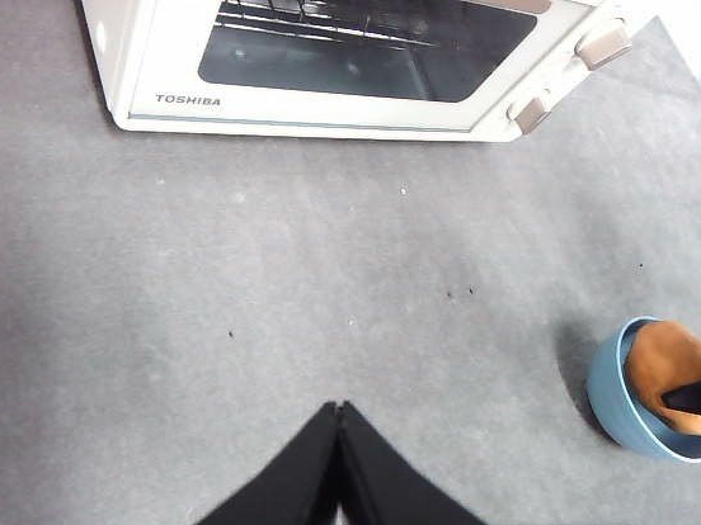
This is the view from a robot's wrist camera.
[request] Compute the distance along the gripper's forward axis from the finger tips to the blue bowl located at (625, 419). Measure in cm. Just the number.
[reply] 27.8
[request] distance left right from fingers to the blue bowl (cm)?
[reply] right by 21.8
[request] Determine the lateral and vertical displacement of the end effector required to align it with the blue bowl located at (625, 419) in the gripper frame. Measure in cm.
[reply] right by 21.8 / down by 16.4
